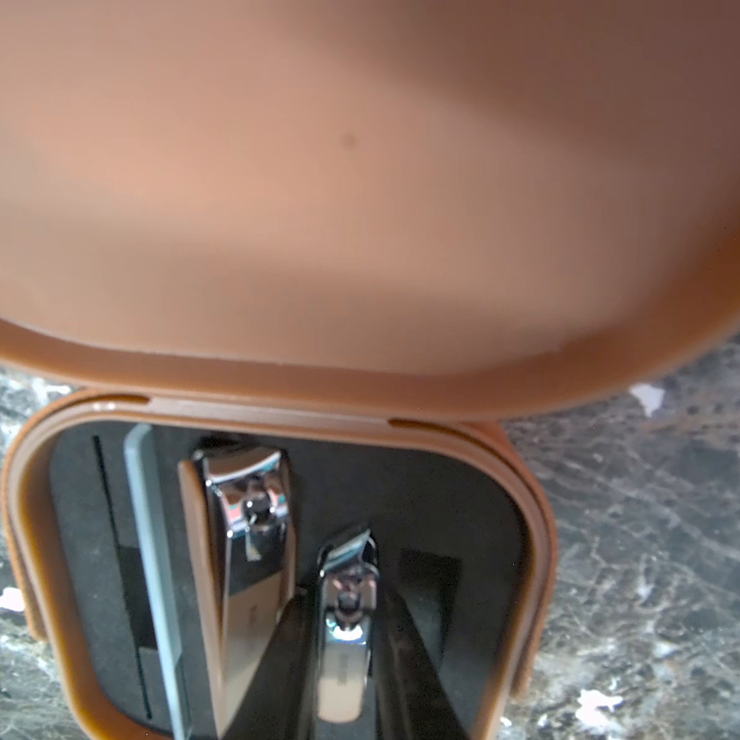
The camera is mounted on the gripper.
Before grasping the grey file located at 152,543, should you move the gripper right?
no

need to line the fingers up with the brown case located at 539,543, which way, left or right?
right

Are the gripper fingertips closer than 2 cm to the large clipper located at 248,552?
no

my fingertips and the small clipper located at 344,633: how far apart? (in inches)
0.3 in

